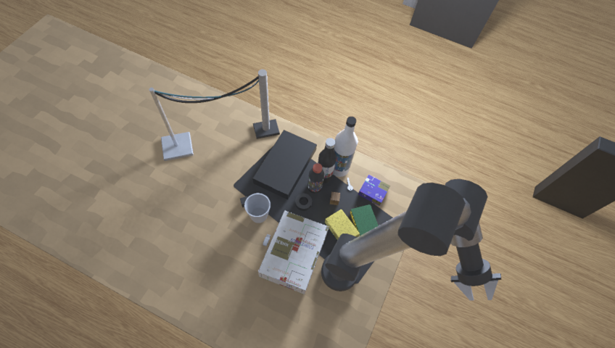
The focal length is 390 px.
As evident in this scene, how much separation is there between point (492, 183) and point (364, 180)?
4.131 ft

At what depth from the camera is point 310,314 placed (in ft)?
3.982

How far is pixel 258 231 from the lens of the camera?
1330 millimetres

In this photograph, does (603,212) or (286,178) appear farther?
(603,212)

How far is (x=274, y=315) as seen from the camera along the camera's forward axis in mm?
1206

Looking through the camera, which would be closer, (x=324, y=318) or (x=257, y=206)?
(x=324, y=318)

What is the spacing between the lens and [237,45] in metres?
2.744

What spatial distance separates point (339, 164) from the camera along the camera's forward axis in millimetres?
1369

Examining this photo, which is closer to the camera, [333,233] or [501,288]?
[333,233]

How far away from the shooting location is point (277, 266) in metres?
1.214

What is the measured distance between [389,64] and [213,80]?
1205 mm

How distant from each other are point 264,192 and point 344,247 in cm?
44.9

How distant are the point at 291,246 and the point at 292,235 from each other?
0.118 feet

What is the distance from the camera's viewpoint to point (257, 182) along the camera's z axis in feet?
4.537

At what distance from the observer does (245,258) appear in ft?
4.214

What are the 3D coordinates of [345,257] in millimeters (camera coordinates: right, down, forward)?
(101, 222, 1043)

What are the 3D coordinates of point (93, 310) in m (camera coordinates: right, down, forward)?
(-1.026, 0.657, 1.886)
